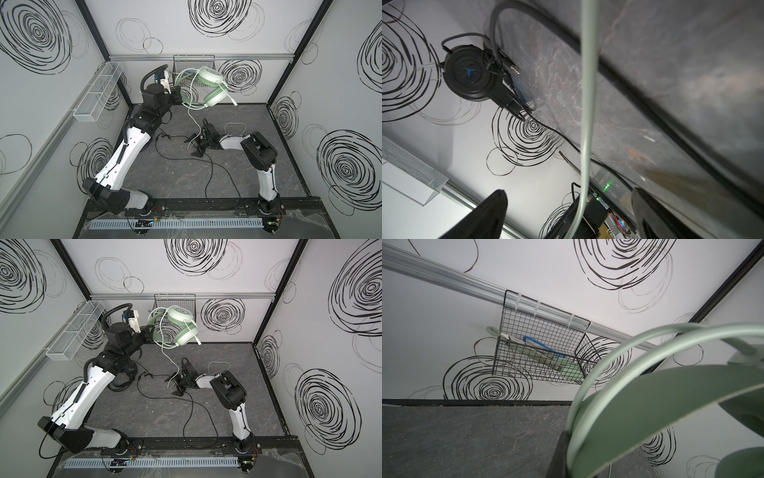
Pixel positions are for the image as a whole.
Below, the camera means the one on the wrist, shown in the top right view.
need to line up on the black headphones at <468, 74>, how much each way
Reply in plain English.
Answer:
The end effector points straight at the black headphones at <468, 74> after shifting 18.6cm to the left and 4.5cm up.
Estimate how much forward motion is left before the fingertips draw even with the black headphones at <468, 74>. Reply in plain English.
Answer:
Along where the gripper points, the separation between its tips and the black headphones at <468, 74> is 20.1cm.
